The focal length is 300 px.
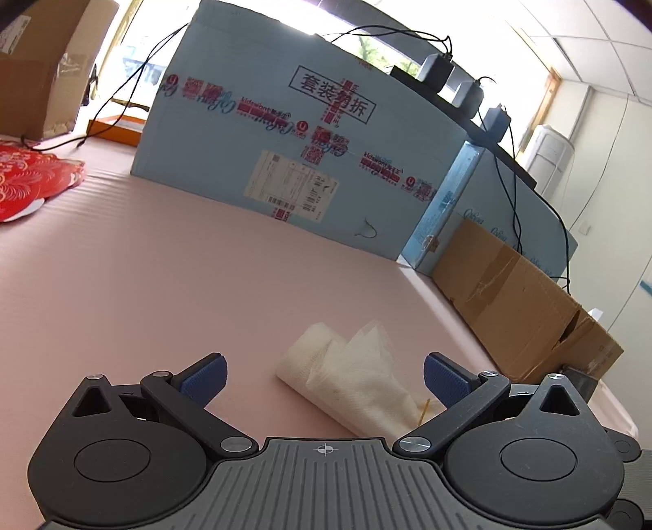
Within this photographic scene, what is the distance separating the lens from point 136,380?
0.437ft

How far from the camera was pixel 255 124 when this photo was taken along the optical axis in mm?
367

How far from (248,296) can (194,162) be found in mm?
243

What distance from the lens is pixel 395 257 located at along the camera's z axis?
0.544m

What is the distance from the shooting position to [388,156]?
43.9 centimetres

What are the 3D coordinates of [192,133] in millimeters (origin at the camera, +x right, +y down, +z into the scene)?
(-183, -201, 346)

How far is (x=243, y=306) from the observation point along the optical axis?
0.237 meters

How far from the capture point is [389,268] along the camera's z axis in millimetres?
501

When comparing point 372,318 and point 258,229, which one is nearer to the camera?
point 372,318

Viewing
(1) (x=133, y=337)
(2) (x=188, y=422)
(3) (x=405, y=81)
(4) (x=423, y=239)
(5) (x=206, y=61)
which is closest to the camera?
(2) (x=188, y=422)

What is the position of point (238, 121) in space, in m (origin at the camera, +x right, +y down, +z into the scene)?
(-0.119, -0.217, 0.358)

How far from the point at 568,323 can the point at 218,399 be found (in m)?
0.367

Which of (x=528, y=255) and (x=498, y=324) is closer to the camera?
(x=498, y=324)

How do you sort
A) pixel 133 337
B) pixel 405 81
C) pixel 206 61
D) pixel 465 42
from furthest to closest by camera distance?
pixel 465 42 → pixel 405 81 → pixel 206 61 → pixel 133 337

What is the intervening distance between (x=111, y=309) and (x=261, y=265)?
6.66 inches

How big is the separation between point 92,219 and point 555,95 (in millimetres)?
3319

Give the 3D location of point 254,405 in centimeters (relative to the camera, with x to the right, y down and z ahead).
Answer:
(-4.2, 7.1, 16.2)

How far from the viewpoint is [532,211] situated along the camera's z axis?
54.7 centimetres

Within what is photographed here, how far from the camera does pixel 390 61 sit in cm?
287.6

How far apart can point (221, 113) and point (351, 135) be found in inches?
7.44

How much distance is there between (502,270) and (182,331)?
0.423 metres

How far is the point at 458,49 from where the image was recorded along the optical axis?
256.9cm

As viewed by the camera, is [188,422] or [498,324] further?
[498,324]
